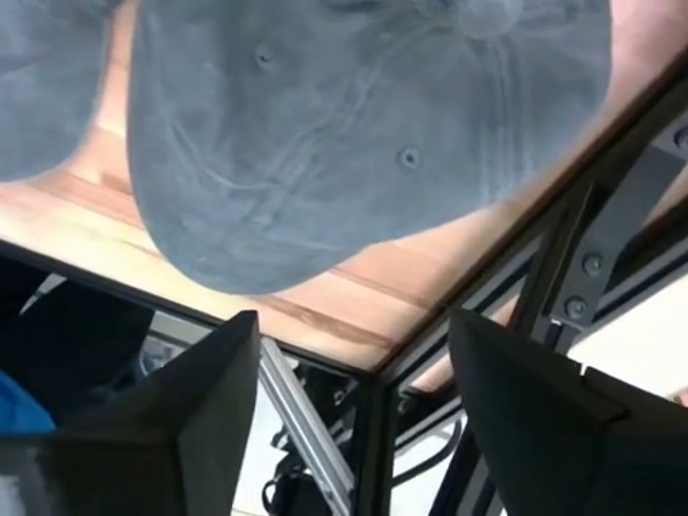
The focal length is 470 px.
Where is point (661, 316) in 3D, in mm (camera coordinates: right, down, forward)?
(183, 34, 275)

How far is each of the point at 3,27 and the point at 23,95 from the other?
3.2 centimetres

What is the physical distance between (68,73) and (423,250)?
0.20 metres

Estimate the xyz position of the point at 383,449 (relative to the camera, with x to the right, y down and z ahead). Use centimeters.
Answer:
(2.7, 13.2, 32.1)

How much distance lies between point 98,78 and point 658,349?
1.159ft

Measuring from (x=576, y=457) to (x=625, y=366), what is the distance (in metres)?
0.29

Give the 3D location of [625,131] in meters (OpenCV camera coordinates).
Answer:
(0.115, -0.052, 0.193)

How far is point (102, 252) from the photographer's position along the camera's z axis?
0.32 meters

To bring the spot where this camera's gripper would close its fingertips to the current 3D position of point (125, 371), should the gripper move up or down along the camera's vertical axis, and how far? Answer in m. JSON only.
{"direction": "down", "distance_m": 0.131}

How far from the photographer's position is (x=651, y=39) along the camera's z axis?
0.18m

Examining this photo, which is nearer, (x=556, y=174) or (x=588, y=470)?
(x=588, y=470)

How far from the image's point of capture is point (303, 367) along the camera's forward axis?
37.3 centimetres

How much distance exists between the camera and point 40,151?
9.55 inches

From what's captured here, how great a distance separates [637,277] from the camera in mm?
228

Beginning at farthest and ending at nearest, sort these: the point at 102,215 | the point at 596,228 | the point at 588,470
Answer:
the point at 102,215
the point at 596,228
the point at 588,470

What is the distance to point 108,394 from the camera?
1.829ft

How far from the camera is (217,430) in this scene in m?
0.07

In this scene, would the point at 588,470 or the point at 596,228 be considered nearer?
the point at 588,470

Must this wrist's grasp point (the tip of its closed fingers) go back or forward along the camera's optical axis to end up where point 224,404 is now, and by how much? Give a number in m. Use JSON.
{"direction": "back", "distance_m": 0.035}

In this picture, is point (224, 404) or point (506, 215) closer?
point (224, 404)

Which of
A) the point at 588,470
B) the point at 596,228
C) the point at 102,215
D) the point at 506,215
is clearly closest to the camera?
the point at 588,470

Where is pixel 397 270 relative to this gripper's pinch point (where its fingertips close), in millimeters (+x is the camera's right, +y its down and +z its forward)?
(28, -11, 179)

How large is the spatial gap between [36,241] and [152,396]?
33.0 centimetres

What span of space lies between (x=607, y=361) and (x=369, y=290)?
0.16m

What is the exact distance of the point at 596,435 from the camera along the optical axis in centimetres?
6.2

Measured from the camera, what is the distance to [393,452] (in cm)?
32.2

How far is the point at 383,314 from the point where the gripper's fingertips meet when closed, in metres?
0.21
